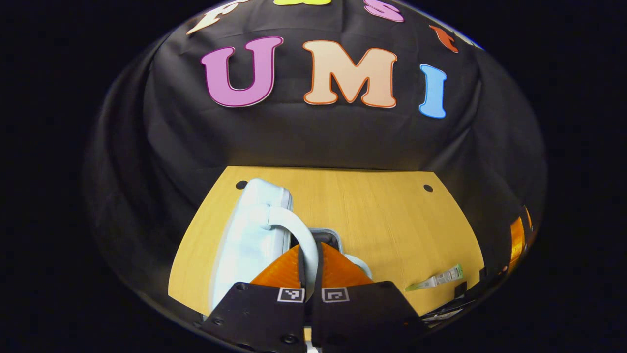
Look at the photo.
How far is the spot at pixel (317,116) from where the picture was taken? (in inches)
~19.5 inches.
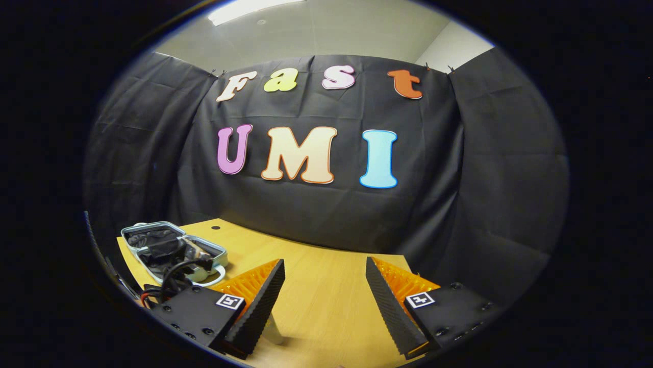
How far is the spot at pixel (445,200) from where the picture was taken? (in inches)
~27.6 inches.
